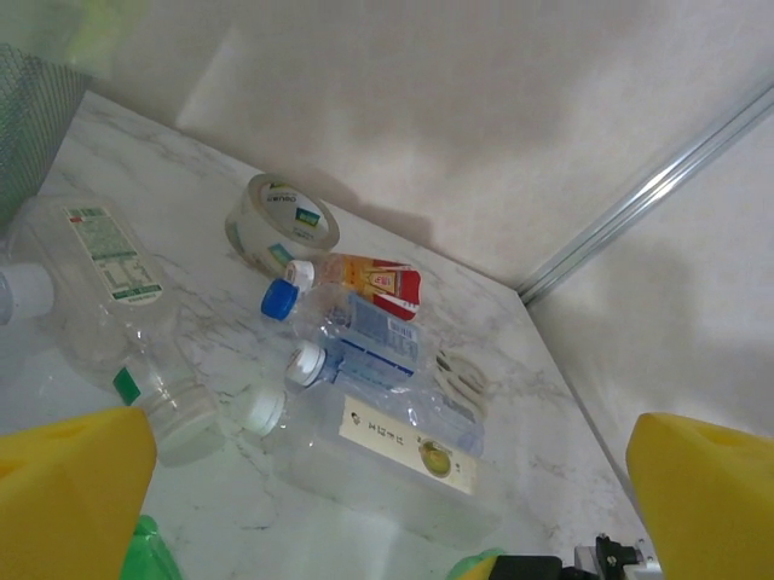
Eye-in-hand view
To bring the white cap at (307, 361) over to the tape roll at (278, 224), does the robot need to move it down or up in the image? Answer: up
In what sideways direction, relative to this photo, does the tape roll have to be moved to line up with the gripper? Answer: right
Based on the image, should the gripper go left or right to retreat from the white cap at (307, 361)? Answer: right
